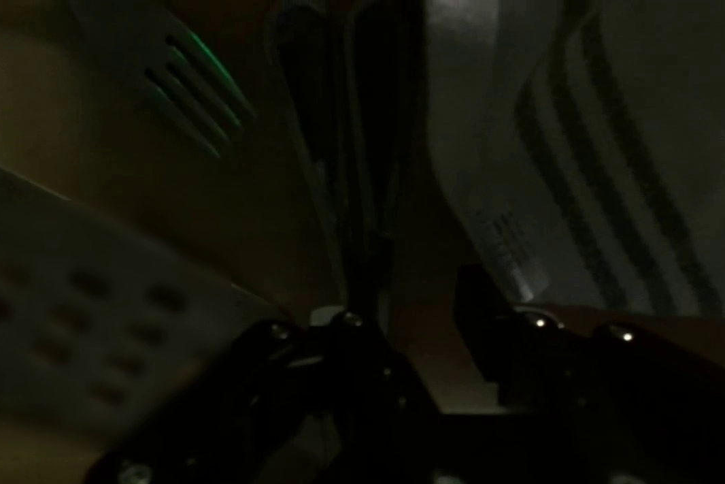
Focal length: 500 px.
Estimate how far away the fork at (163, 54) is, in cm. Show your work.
True size ~ 2.7 cm
Endpoints: (134, 89), (187, 27)
Size in the image = sqrt((187 - 134)**2 + (89 - 27)**2) = 82 px
Depth = focal length * true size / size in the image = 500 * 2.7 / 82 = 16.5 cm
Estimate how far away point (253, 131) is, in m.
0.167
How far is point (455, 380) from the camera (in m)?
0.200
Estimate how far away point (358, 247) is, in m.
0.167
